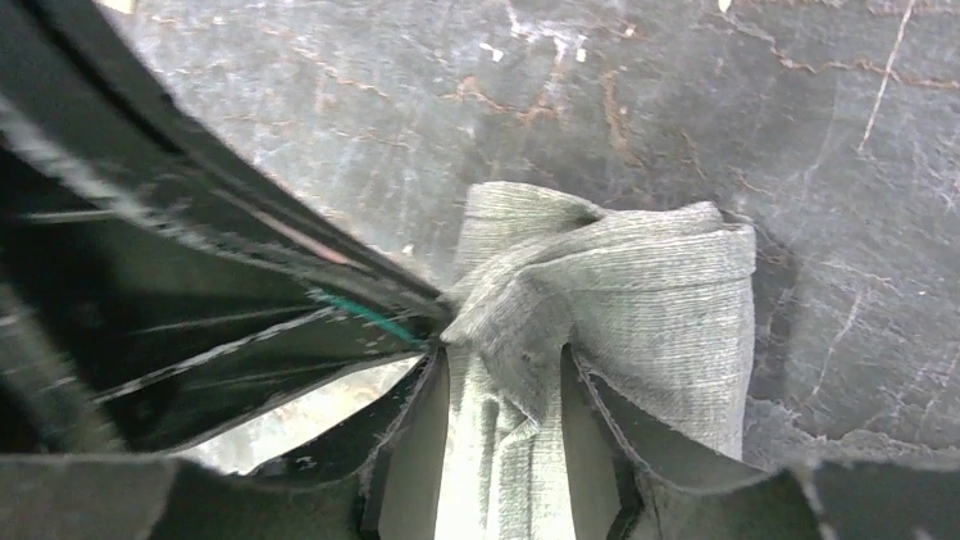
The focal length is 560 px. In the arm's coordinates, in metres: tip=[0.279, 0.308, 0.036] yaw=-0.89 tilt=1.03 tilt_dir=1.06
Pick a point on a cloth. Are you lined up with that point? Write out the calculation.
Cloth: pixel (615, 282)
Going straight down, the gripper lands at: (503, 360)
Gap right in the picture ≈ 0.033 m
Gap up in the picture ≈ 0.020 m
Picture right, in the arm's axes = (cos(yaw), sin(yaw)) = (cos(-0.89), sin(-0.89)) = (0.629, -0.777)
Picture up, in the arm's axes = (-sin(yaw), cos(yaw)) = (0.777, 0.629)
Move = gap right × picture right + gap up × picture up = 0.033 × (0.629, -0.777) + 0.020 × (0.777, 0.629) = (0.036, -0.013) m
Target = tip + move = (0.279, 0.308) + (0.036, -0.013) = (0.315, 0.295) m
Length of the move = √(0.036² + (-0.013)²) = 0.038 m
Lined up (within 0.02 m)? 0.038 ≥ 0.02, so no
